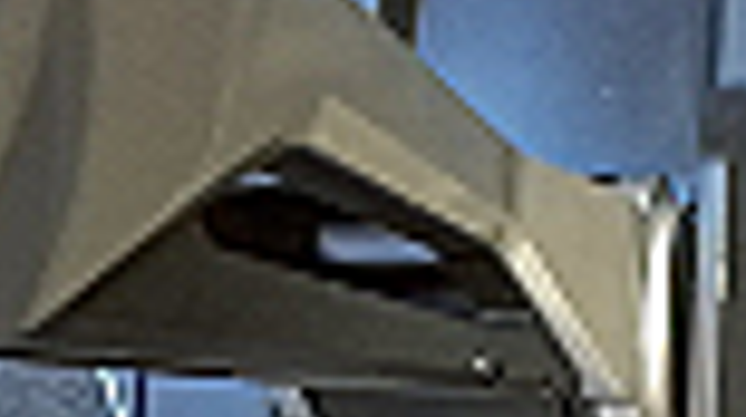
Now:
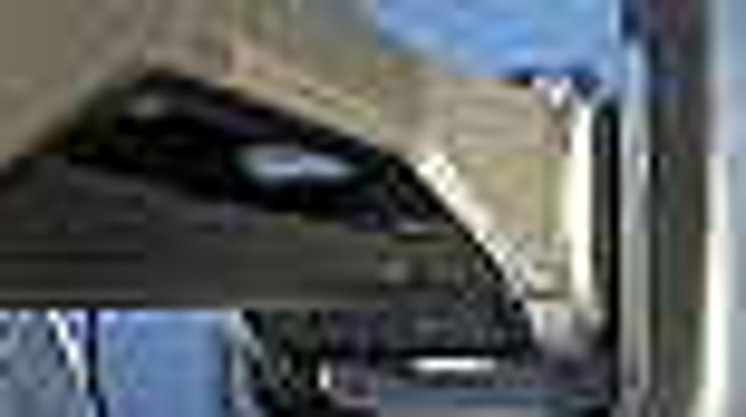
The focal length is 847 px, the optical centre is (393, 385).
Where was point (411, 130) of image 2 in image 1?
[504, 222]
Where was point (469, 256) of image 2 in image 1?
[548, 353]
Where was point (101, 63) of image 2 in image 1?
[254, 134]
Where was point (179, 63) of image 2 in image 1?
[318, 142]
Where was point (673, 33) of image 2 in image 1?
out of view
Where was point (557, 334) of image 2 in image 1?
out of view
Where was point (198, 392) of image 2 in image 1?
out of view
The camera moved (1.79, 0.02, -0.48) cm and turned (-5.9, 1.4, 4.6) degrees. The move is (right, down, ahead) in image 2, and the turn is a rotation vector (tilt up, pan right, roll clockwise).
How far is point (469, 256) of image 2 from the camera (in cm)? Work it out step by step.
Same point in image 1: (548, 353)
Lens distortion: small
Without the rotation = (548, 353) rotated by (5.9, -1.4, -4.6) degrees = (522, 254)
Disparity in x = 522 - 469 = 53 px
Pixels from centre = 522 - 393 = 129 px
Depth = (focal length · move right - pixels from centre · move ahead) / disparity = (847 · 1.79 - 129 · (-0.48)) / 53 = (1516.13 - (-61.92)) / 53 = 1578.05 / 53 = 29.8 cm
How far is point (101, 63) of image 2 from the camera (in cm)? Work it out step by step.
Same point in image 1: (254, 134)
Lens distortion: small
Without the rotation = (254, 134) rotated by (5.9, -1.4, -4.6) degrees = (203, 48)
Disparity in x = 203 - 101 = 102 px
Pixels from centre = 203 - 393 = -190 px
Depth = (focal length · move right - pixels from centre · move ahead) / disparity = (847 · 1.79 - (-190) · (-0.48)) / 102 = (1516.13 - 91.2) / 102 = 1424.93 / 102 = 14.0 cm
